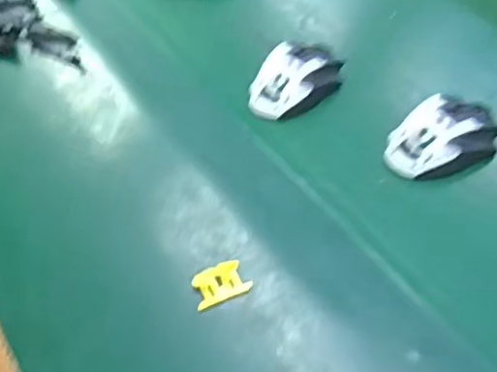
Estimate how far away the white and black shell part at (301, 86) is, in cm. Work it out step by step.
Endpoints: (251, 82), (341, 82)
Physical size ≈ 9.3 cm
Apparent size = 341 − 251 = 90 px
Focal length ≈ 610 px
Distance = focal length × physical size / apparent size = 610 × 9.3 / 90 = 63.0 cm
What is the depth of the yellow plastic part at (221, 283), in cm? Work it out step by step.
Endpoints: (197, 307), (252, 283)
Physical size ≈ 4.8 cm
Apparent size = √((252 − 197)² + (307 − 283)²) = 60 px
Distance = focal length × physical size / apparent size = 610 × 4.8 / 60 = 48.8 cm
